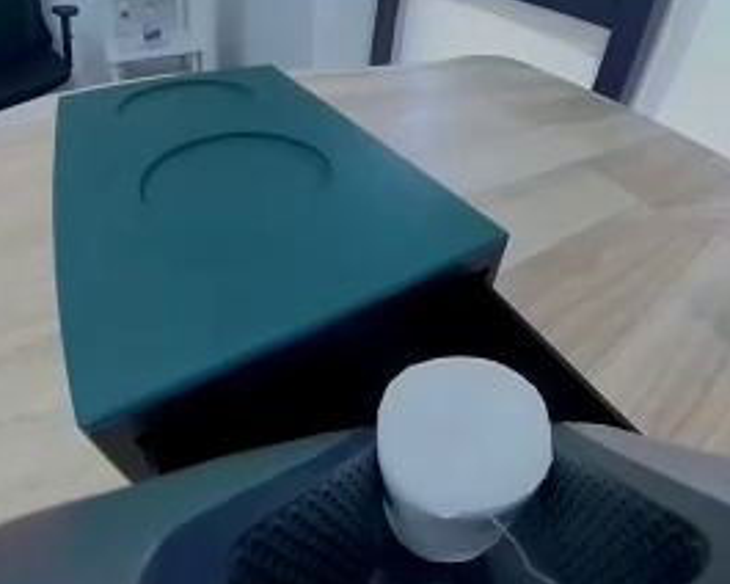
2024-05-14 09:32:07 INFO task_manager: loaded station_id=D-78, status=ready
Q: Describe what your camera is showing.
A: A white cylindrical object sits between the gripper's dark textured fingers, in front of a teal box with an open black drawer on a light wooden table.
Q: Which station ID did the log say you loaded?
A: The log gives the station ID as D-78.
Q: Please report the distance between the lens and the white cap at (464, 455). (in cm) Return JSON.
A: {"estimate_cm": 9.6}
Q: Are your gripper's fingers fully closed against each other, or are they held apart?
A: They are held apart, with a white cylindrical object between them.
